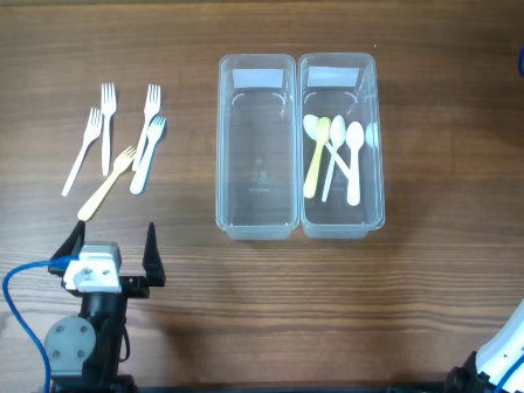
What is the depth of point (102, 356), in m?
0.622
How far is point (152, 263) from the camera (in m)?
0.695
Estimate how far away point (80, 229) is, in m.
0.742
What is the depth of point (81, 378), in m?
0.576
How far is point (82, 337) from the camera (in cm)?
59.1
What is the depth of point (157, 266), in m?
0.696
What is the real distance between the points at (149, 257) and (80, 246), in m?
0.117
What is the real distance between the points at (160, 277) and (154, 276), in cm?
1.0
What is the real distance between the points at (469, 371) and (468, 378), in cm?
1.2
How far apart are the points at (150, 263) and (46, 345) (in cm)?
16.2
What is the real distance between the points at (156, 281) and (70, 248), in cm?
12.1
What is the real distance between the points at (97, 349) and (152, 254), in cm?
14.9
